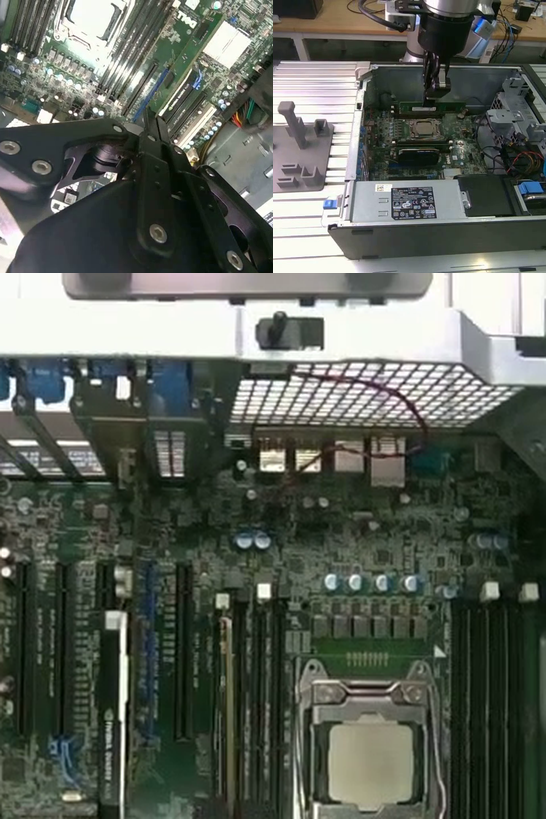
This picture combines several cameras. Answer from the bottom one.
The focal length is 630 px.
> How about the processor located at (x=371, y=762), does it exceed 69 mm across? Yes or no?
no
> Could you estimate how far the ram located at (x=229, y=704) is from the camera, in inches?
12.7
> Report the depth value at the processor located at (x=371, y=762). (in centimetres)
31.9
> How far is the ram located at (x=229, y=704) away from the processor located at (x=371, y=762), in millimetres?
78
